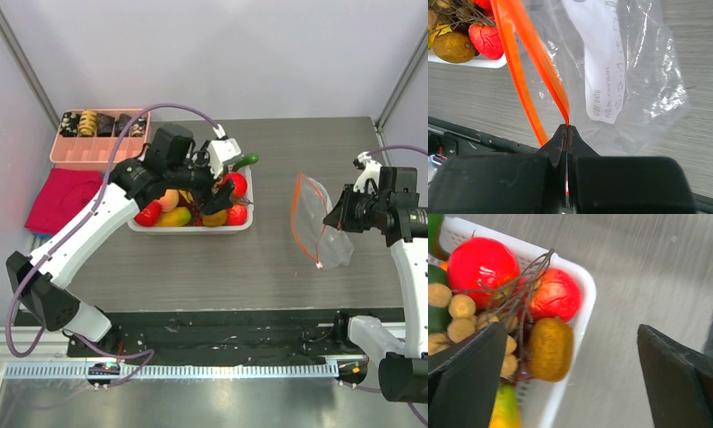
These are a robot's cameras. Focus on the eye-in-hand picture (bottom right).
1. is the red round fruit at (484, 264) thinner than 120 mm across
Yes.
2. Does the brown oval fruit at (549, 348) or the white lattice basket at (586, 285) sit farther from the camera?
The white lattice basket.
